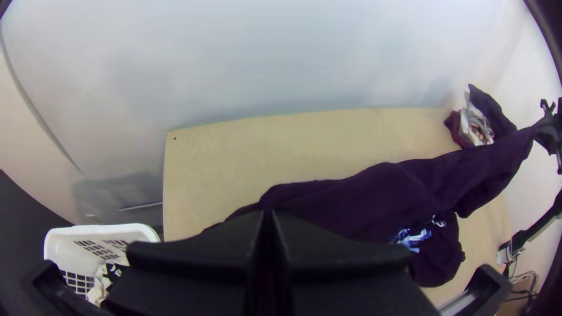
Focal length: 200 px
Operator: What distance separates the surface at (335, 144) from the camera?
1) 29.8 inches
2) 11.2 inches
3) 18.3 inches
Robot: 3) 18.3 inches
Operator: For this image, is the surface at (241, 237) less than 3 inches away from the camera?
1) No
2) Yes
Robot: 2) Yes
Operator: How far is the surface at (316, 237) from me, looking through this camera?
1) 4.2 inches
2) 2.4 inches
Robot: 2) 2.4 inches
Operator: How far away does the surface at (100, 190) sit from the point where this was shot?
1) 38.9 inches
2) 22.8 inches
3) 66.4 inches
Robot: 2) 22.8 inches
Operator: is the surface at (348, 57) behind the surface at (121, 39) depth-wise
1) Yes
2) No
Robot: 1) Yes
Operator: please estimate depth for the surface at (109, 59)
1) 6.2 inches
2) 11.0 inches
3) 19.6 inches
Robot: 2) 11.0 inches
